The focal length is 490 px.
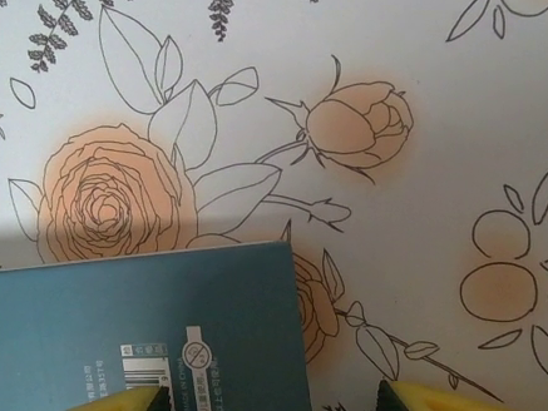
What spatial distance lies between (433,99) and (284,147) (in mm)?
29

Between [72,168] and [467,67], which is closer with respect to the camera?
[467,67]

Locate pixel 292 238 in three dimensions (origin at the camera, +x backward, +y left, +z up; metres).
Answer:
(-0.097, -0.004, -0.007)

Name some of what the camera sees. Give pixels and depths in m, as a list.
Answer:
- booklet (75, 345): 0.097 m

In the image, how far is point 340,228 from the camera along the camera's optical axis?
0.308 ft

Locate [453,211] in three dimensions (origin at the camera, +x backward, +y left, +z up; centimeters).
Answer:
(-8.8, -3.2, -0.1)

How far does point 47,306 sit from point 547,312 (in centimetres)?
9.5

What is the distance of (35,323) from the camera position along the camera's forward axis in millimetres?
99

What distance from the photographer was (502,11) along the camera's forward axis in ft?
0.27

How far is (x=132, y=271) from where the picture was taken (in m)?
0.09

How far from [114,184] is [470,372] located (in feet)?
0.27

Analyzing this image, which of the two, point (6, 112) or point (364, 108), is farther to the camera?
point (6, 112)

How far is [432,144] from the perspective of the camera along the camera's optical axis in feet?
0.29

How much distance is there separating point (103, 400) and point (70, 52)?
0.243 feet

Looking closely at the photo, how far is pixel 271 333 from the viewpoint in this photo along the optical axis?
8.7 centimetres

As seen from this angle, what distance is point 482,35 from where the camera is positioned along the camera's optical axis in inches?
3.34

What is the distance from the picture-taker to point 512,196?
85mm

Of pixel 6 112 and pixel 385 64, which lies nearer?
pixel 385 64
